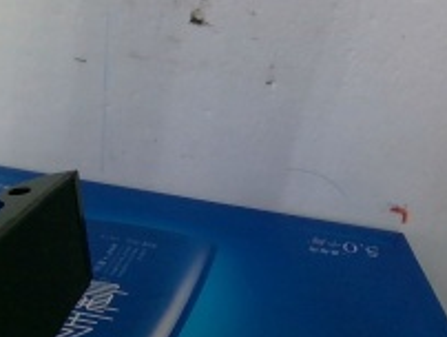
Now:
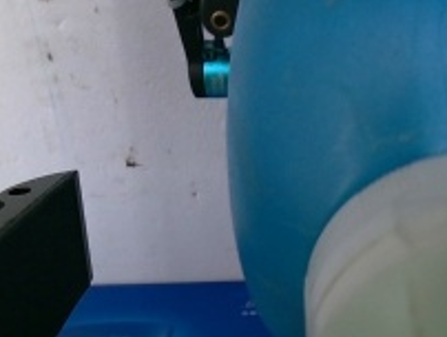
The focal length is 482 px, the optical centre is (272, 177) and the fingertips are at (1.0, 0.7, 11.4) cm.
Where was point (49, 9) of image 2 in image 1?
out of view
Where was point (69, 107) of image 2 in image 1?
out of view
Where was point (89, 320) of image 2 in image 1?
[96, 216]
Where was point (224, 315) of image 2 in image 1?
[285, 247]
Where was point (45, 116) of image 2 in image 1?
out of view
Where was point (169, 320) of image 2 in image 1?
[211, 237]
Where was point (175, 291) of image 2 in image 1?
[214, 210]
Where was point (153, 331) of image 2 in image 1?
[190, 245]
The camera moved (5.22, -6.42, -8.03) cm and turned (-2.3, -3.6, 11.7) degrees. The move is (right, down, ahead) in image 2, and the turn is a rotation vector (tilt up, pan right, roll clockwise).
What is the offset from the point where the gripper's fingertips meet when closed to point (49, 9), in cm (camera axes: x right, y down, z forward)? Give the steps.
Same point in image 1: out of view, so can't triangulate
Estimated depth: about 26.4 cm
Right of the camera = (x - centre x) * depth / focal length = (49 - 272) * 26.4 / 482 = -12.2 cm
Down from the camera = (y - centre y) * depth / focal length = (9 - 177) * 26.4 / 482 = -9.2 cm
Offset = (right, down, depth) - fingertips = (-12.2, -9.2, 26.4) - (1.0, 0.7, 11.4) = (-13.2, -9.9, 15.0) cm
Between the fingers? no
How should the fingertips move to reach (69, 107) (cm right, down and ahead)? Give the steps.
Same point in image 1: out of view, so can't triangulate
Estimated depth: about 28.3 cm
Right of the camera = (x - centre x) * depth / focal length = (69 - 272) * 28.3 / 482 = -11.9 cm
Down from the camera = (y - centre y) * depth / focal length = (107 - 177) * 28.3 / 482 = -4.1 cm
Offset = (right, down, depth) - fingertips = (-11.9, -4.1, 28.3) - (1.0, 0.7, 11.4) = (-12.9, -4.8, 16.9) cm
Between the fingers? no
